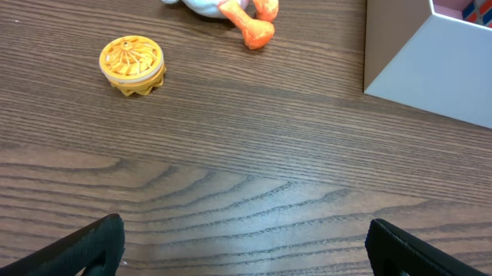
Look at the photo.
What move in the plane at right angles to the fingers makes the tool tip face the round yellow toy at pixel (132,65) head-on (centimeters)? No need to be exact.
Left by 9 cm, up by 4 cm

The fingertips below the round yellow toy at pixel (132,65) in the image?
Yes

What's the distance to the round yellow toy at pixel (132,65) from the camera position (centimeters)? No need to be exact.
Around 20 cm

